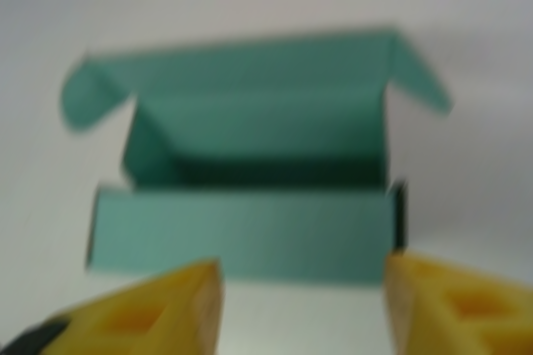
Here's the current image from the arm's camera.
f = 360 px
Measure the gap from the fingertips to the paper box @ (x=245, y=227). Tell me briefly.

0.064 m.

